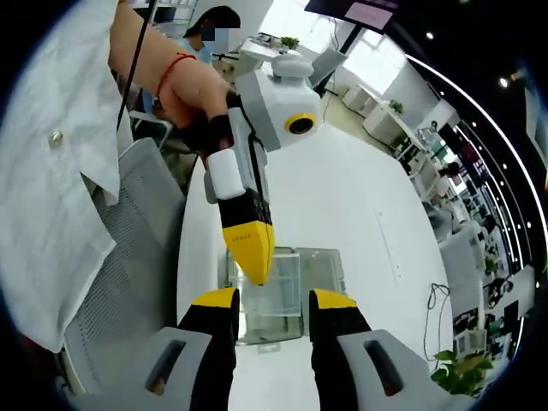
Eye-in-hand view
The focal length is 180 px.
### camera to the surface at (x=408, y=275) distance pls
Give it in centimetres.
approx. 47.4 cm

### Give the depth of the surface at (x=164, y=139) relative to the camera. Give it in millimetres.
approx. 712 mm

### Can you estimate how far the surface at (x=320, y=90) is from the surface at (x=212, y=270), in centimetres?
approx. 96.3 cm

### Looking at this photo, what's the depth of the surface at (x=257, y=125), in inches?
approx. 5.5 in

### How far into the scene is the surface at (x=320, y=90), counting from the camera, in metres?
approx. 0.793 m

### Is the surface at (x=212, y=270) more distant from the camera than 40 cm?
nope

